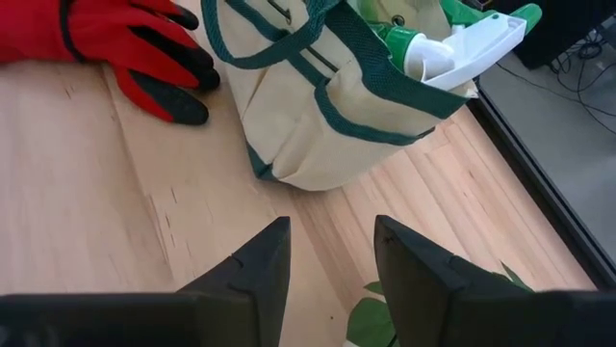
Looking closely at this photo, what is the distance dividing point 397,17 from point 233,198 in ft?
0.634

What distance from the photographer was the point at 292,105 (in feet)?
0.730

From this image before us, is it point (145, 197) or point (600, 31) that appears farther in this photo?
point (600, 31)

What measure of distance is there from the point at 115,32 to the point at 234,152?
13.1cm

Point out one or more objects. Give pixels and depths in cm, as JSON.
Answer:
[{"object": "glove", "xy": [144, 58], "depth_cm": 25.1}]

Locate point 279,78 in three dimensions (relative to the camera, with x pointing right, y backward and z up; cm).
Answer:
(-1.8, -21.7, 6.7)

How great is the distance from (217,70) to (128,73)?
0.244 ft

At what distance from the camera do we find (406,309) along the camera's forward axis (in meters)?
0.081

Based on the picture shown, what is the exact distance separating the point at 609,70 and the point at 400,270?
10.519ft

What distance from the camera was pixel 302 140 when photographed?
0.223 meters

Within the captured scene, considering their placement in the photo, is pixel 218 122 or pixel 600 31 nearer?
pixel 218 122

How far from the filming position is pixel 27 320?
0.036m

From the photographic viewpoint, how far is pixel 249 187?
10.73 inches

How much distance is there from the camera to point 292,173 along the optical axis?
0.246m

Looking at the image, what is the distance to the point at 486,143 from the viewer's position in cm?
38.4

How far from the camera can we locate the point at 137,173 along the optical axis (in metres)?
0.251

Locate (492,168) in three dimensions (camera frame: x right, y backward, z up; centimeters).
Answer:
(22.3, -36.9, 0.8)

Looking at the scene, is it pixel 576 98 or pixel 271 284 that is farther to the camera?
pixel 576 98
